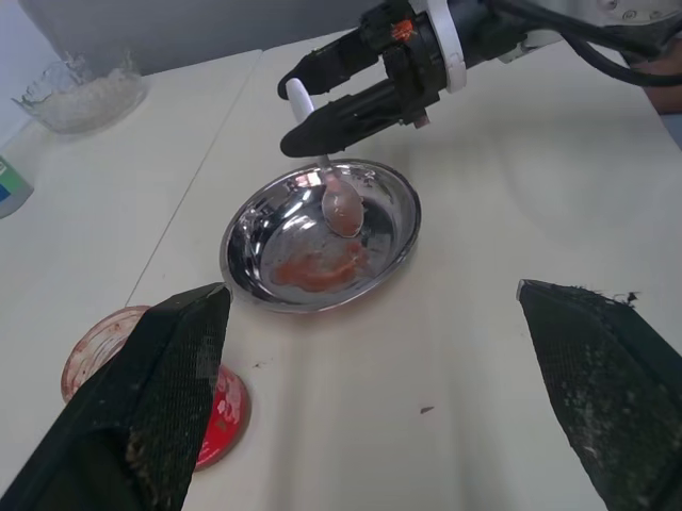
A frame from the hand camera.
what depth is the steel dish at x=244, y=229 at
(Unit: centimeters) A rough figure will do. Digits only.
Answer: 31
Which sits in front relative to the camera, the spot at pixel x=282, y=225 or the spot at pixel x=396, y=243?
Answer: spot at pixel x=396, y=243
The spot at pixel x=182, y=406 to the steel dish at x=244, y=229, how far, in centimeters? A rough figure will do. Digits only.
Answer: 24
Tell me the distance between the camera and the spot at pixel x=182, y=406. (Unit: centimeters) A rough figure will do. Digits only.
Answer: 7
